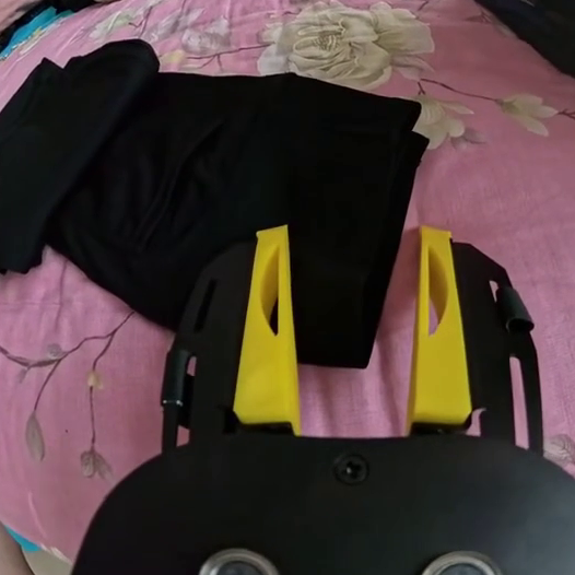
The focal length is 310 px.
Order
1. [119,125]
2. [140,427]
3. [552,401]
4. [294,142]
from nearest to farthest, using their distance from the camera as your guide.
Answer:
[552,401] < [140,427] < [294,142] < [119,125]

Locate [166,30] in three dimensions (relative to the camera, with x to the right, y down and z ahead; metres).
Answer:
(-0.159, -0.284, 0.265)

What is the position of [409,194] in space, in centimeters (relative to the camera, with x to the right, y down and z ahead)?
(6.4, -4.8, 14.7)

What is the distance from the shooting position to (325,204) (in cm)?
15.3

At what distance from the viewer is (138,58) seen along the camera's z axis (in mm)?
201

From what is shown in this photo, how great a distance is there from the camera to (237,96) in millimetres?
194

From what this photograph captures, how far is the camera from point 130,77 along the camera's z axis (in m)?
0.199

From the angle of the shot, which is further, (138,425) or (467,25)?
(467,25)

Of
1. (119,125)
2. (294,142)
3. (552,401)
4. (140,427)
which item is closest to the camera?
(552,401)

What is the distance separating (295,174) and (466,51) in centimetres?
19.8

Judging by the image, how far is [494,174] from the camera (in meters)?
0.141

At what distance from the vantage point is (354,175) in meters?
0.155

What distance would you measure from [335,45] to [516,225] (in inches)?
8.27

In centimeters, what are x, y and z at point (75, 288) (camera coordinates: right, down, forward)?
(-13.1, 0.6, 17.0)

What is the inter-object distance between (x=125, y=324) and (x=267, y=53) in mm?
244

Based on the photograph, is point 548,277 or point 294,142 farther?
point 294,142

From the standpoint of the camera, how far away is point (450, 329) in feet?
0.239

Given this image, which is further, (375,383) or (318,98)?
(318,98)

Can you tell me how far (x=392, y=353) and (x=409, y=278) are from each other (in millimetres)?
37

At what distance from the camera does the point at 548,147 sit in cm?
13.7

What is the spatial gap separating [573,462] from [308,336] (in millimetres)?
146

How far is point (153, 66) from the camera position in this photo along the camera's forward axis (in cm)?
20.7

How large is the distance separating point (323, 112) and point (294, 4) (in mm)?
202
